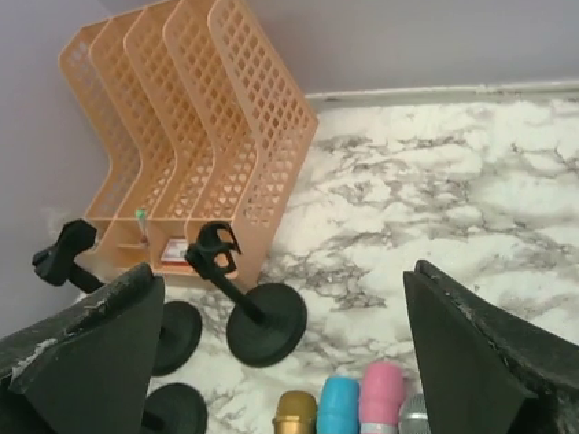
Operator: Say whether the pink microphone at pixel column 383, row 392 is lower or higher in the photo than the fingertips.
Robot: lower
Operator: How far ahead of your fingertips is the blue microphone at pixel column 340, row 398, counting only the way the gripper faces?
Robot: approximately 0.12 m
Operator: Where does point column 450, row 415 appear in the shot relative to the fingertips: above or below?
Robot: below
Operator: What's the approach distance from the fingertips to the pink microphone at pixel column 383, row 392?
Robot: approximately 0.11 m
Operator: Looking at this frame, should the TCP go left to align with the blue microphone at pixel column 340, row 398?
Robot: no
